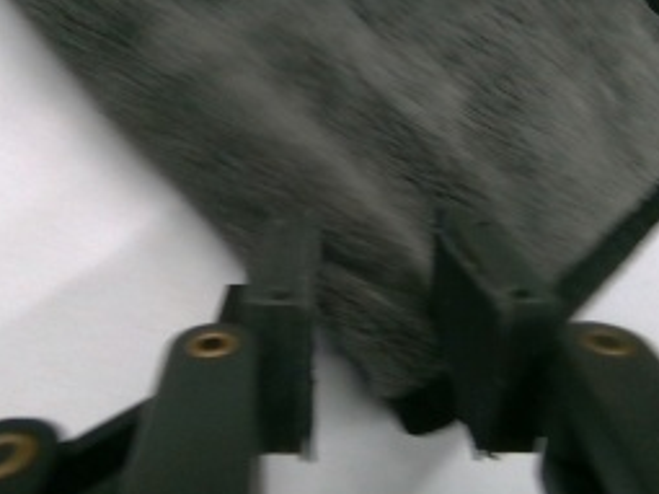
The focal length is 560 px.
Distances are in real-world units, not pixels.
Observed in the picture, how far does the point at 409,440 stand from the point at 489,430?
5.5cm

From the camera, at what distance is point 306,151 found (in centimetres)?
13.6

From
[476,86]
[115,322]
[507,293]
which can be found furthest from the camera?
[476,86]

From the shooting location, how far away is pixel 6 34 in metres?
0.146

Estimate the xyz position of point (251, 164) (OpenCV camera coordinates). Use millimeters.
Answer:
(-18, -19, 130)

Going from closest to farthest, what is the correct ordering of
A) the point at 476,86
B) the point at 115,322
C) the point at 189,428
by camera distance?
the point at 189,428 → the point at 115,322 → the point at 476,86

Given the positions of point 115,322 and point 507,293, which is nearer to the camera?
point 507,293

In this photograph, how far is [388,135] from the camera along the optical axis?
0.499 ft

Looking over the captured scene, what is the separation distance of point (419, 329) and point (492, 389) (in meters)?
0.036

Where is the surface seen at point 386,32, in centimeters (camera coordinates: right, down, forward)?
(1.8, -6.6, 17.1)

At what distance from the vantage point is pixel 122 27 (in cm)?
13.8

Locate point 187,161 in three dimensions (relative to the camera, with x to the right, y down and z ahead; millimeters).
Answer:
(-33, -20, 127)

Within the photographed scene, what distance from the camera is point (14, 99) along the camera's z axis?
0.459 feet

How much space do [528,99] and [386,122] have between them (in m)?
0.050

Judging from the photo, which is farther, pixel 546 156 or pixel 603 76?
pixel 603 76

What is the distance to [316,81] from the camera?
15.5 cm

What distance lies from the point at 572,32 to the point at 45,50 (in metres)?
0.166

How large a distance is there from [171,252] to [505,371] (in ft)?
0.284

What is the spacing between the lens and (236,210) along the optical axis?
0.408 feet

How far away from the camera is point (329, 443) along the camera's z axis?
12.6 cm

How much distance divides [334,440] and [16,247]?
0.278 feet

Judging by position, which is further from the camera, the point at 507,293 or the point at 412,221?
the point at 412,221

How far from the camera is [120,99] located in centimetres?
13.0
